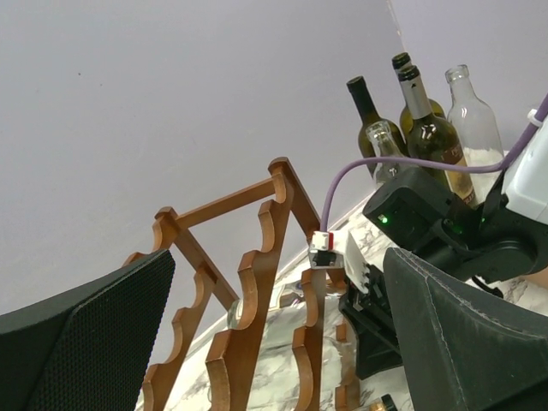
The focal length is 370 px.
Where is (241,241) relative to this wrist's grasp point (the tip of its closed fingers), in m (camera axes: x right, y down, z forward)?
(-0.066, 0.052, 0.598)

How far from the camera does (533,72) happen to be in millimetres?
645

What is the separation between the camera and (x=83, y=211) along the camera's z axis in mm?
604

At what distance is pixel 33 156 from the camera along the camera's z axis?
1.830ft

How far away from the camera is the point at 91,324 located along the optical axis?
9.0cm

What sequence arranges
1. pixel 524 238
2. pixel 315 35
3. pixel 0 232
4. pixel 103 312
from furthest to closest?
pixel 315 35, pixel 0 232, pixel 524 238, pixel 103 312

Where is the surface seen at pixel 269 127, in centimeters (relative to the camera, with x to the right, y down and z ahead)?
(-0.8, -15.3, 72.7)

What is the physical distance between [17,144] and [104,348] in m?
0.565

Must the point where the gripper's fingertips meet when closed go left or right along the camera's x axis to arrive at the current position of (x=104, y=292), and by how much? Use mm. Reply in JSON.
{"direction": "left", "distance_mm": 45}

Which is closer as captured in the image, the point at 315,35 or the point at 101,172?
the point at 101,172

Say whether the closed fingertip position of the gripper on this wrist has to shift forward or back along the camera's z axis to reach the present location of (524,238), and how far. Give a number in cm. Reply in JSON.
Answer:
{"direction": "forward", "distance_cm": 13.3}

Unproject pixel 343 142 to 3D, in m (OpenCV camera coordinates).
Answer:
(0.156, -0.139, 0.816)

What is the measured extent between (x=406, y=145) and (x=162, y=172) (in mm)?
415

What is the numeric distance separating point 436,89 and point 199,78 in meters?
0.544

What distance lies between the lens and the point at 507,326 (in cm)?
7.0

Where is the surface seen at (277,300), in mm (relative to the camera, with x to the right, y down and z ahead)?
(7, 143, 561)

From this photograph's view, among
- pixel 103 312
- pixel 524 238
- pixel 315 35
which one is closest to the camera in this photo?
pixel 103 312

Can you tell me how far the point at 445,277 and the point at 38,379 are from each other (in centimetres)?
10.2

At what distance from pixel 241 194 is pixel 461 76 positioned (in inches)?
13.98

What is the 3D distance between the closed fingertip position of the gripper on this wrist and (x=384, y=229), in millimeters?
233

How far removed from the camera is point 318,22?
0.737 m

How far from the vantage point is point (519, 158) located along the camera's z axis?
0.276 meters

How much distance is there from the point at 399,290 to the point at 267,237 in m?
0.274

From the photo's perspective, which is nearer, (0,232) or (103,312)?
(103,312)

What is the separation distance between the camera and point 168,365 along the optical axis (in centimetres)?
48.4

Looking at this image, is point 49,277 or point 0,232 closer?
point 0,232

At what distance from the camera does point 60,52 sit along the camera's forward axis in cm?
54.8
